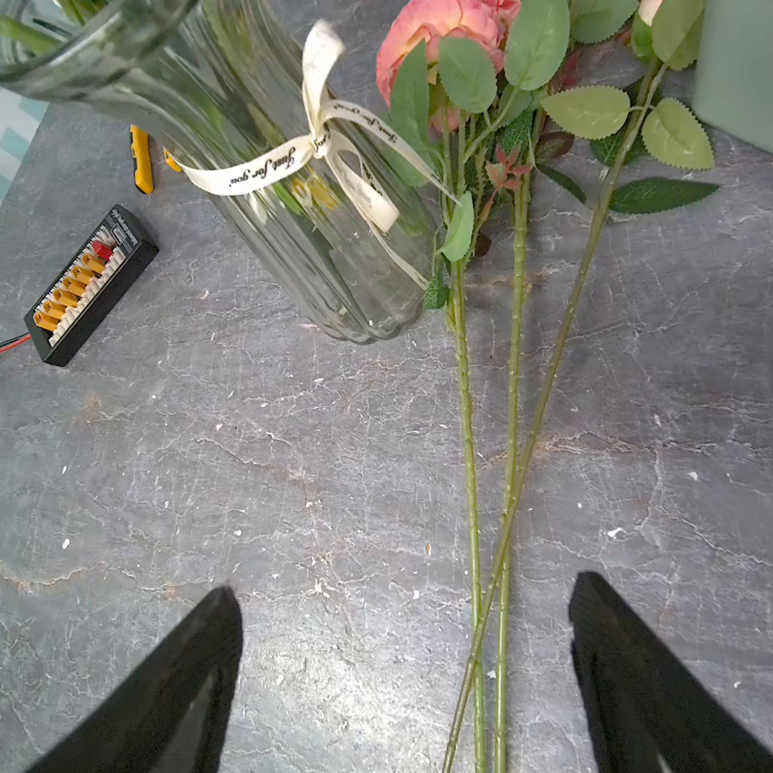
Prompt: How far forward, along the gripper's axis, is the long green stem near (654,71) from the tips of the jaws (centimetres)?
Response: Still 26 cm.

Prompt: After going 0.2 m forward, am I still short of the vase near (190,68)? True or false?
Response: false

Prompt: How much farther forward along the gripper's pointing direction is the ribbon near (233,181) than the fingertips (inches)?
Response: Close to 5 in.

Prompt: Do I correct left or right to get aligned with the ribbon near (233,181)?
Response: That's left.

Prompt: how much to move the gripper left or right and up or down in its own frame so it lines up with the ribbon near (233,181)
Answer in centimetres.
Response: In the end effector's frame, pointing the fingers straight at the ribbon near (233,181) calls for a shift of 7 cm left and 8 cm up.

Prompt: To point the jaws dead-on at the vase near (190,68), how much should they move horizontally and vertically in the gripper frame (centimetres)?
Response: The alignment correction needed for the vase near (190,68) in the gripper's frame is 6 cm left and 11 cm up.

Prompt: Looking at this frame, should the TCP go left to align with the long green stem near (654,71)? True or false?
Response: false

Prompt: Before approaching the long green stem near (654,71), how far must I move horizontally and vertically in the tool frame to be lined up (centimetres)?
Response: The gripper should go 16 cm right and 12 cm up.

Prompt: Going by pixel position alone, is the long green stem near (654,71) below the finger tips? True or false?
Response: False.

